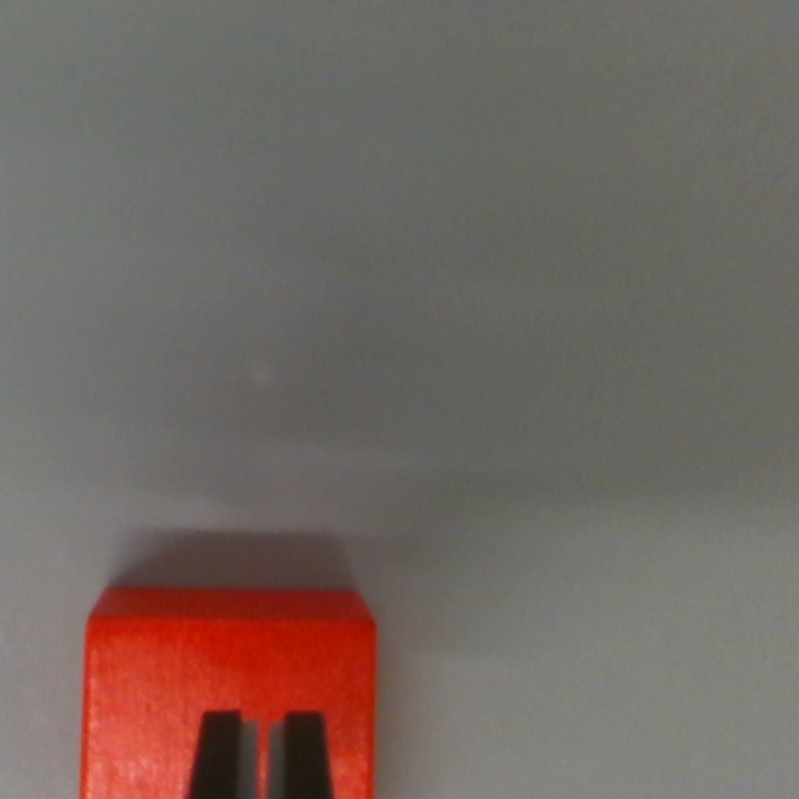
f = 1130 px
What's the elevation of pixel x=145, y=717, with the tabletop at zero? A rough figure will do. Approximately 2 centimetres
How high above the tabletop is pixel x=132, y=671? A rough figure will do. Approximately 2 centimetres
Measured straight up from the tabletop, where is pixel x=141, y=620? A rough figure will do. Approximately 2 centimetres
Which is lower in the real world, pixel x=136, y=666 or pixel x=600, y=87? Pixel x=600, y=87
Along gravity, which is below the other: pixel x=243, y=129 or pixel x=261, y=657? Pixel x=243, y=129
